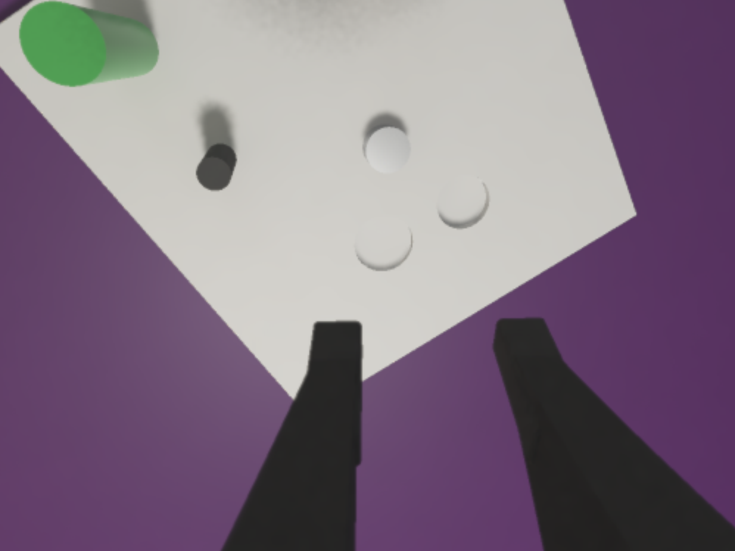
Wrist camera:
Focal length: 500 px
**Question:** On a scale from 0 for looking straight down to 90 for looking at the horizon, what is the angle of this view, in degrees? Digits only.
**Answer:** 26

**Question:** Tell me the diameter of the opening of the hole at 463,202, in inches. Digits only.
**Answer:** 1

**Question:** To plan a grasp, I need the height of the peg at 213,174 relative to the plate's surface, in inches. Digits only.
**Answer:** 1

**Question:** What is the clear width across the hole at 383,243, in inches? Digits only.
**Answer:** 1

